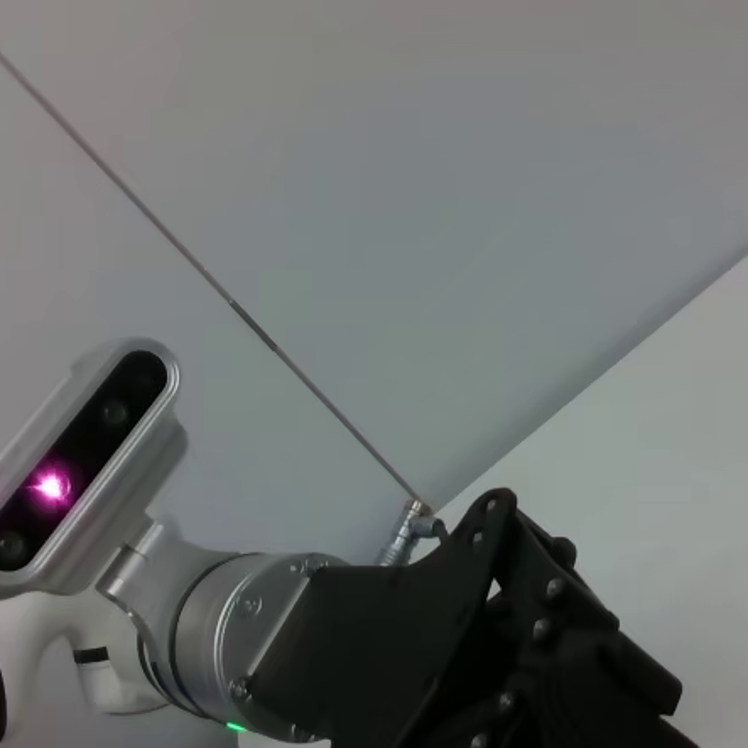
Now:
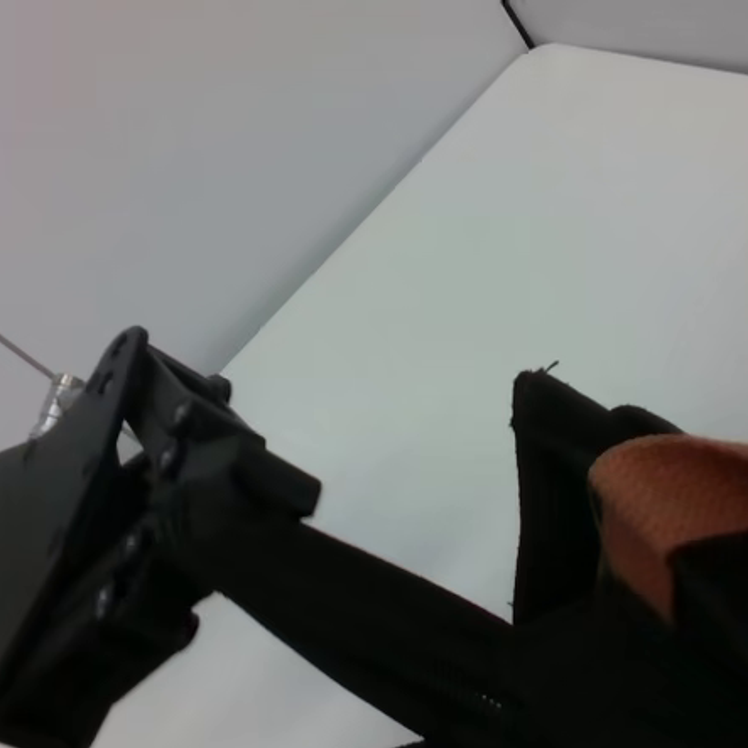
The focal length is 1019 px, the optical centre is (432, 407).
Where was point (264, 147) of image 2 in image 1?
[580, 245]
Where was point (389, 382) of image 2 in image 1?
[683, 483]
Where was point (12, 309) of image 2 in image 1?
[337, 378]
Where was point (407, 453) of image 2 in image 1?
[697, 558]
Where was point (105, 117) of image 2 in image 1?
[440, 211]
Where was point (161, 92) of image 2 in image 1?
[492, 190]
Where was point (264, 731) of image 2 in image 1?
out of view
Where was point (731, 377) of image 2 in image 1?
out of view
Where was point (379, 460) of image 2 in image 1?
[666, 561]
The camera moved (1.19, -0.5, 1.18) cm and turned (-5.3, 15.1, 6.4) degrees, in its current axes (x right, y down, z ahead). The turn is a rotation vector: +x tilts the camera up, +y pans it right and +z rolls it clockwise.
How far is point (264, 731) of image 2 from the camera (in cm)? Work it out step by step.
Same point in image 1: out of view, so can't triangulate
Depth ≈ 49.4 cm
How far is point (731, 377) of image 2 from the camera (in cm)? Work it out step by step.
Same point in image 1: out of view, so can't triangulate
Depth ≈ 45.5 cm
